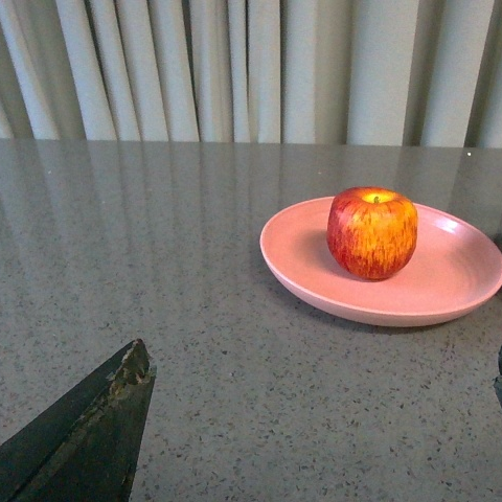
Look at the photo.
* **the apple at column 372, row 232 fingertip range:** 0.209 m
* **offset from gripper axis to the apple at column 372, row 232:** right: 0.058 m, down: 0.065 m
